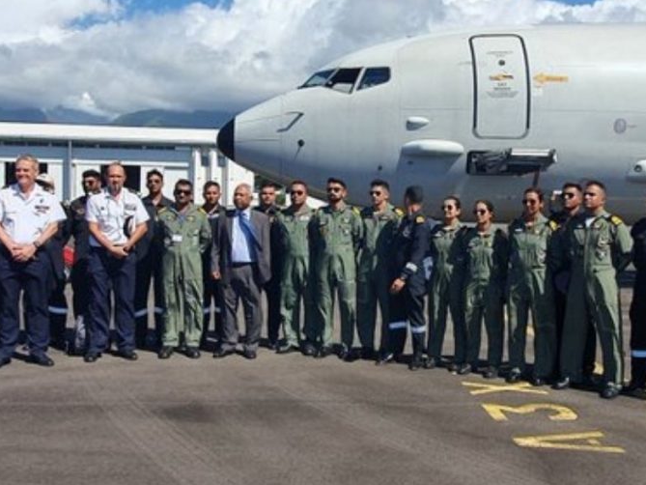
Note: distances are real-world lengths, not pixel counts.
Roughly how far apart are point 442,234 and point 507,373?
1.54 m

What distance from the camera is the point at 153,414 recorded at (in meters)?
6.36

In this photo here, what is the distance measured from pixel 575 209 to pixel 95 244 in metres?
4.87

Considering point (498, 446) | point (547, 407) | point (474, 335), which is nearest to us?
point (498, 446)

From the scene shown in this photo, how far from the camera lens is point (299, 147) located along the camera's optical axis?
12714mm

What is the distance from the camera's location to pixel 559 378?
289 inches

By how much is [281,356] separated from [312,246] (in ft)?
4.03

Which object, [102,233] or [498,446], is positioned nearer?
[498,446]

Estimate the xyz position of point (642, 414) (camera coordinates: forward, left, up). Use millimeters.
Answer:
(6413, -2630, -1421)

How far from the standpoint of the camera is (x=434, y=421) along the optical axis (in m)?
6.18

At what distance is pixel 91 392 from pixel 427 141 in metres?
7.10

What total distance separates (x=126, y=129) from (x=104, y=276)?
44.9 m

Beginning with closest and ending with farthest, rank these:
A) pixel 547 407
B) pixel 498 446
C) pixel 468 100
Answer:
pixel 498 446, pixel 547 407, pixel 468 100

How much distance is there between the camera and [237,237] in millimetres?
8679

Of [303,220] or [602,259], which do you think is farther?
[303,220]

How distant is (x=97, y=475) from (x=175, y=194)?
444cm

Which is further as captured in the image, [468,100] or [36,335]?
[468,100]

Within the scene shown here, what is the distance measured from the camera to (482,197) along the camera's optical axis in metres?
12.8

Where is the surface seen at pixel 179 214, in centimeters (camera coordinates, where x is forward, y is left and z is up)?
(869, 154, 30)

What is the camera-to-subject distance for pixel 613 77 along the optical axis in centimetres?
1243

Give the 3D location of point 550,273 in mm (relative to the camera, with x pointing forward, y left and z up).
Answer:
(7419, -2157, -298)

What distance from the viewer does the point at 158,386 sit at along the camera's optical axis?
727 centimetres

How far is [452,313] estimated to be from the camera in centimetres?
810
